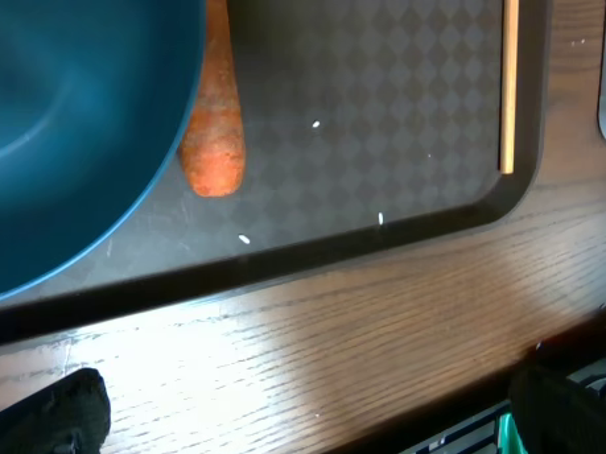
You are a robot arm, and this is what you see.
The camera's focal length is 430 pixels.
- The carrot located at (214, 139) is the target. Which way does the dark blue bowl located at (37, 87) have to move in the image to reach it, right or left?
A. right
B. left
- A. right
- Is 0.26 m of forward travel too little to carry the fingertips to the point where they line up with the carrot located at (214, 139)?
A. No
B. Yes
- A. No
